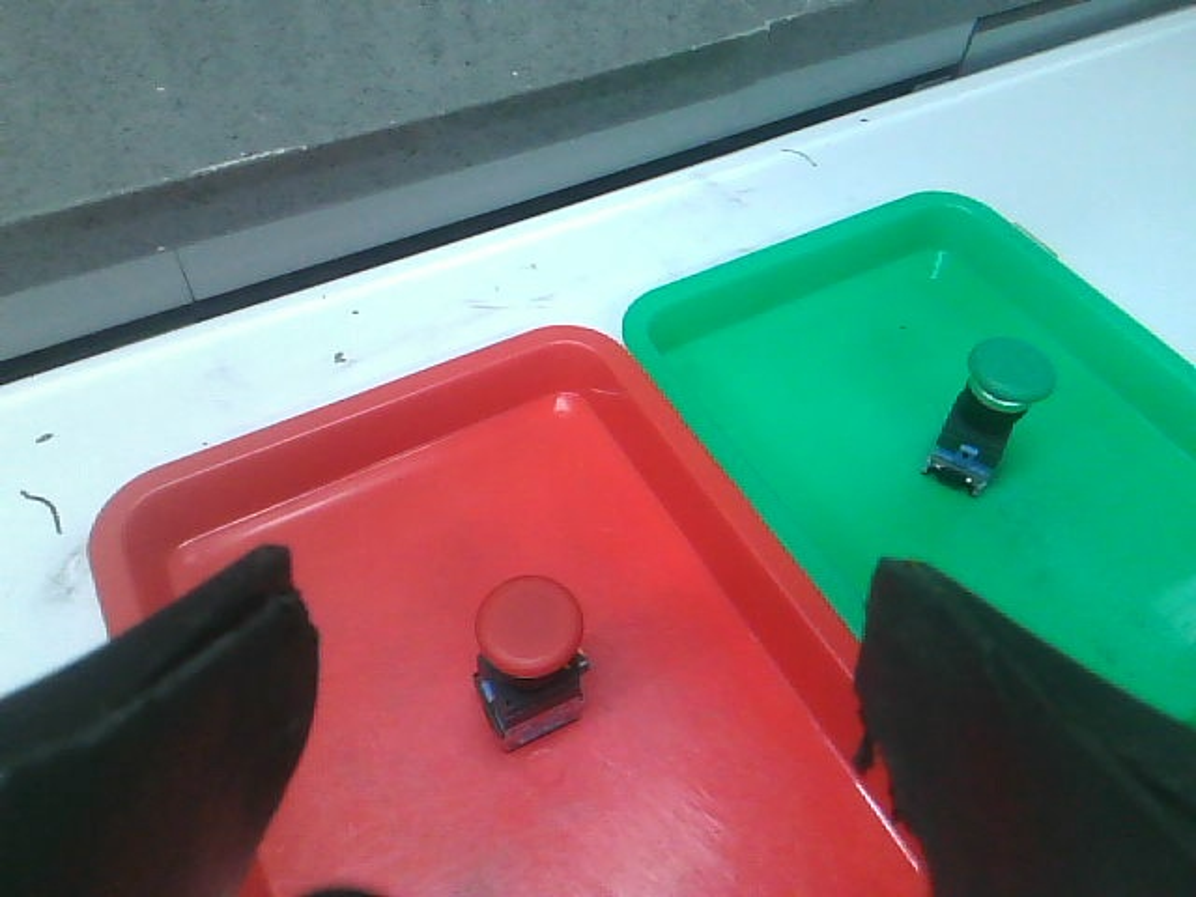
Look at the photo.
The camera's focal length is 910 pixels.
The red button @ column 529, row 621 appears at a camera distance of 32.1 cm.
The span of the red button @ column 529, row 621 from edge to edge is 3.7 cm.
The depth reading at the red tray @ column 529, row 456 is 46.0 cm.
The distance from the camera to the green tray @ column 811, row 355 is 51.3 cm.
